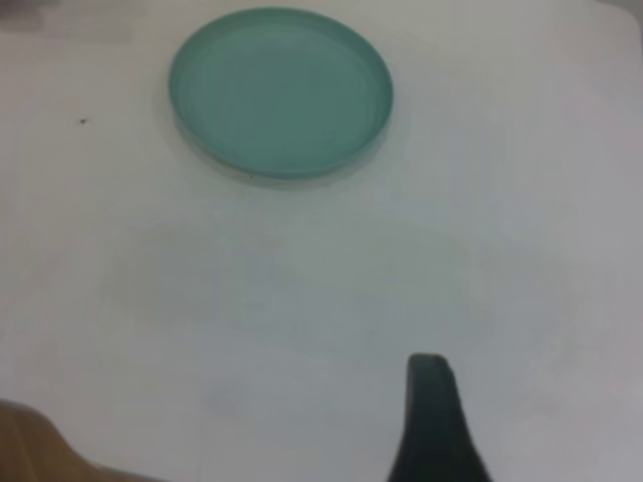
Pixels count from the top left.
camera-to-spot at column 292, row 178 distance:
0.53 meters
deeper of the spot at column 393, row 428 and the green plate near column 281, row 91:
the green plate near column 281, row 91
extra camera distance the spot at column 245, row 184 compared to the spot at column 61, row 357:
0.09 meters
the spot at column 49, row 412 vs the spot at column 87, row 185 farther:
the spot at column 87, row 185
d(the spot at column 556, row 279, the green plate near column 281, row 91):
0.29 meters
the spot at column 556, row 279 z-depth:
0.50 meters
